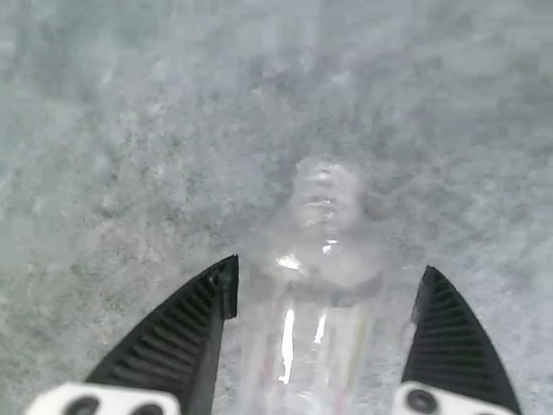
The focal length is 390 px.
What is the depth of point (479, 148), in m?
0.13
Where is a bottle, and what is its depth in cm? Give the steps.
Position in the image: (312, 296)
Opposite edges: (245, 285), (382, 289)
Size in pixels = √((382 - 245)² + (289 - 285)²) = 137 px
Real size ≈ 5.2 cm
Distance from the camera = focal length · real size / size in pixels = 390 · 5.2 / 137 = 14.8 cm
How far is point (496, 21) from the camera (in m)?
0.11
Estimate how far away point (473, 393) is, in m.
0.08
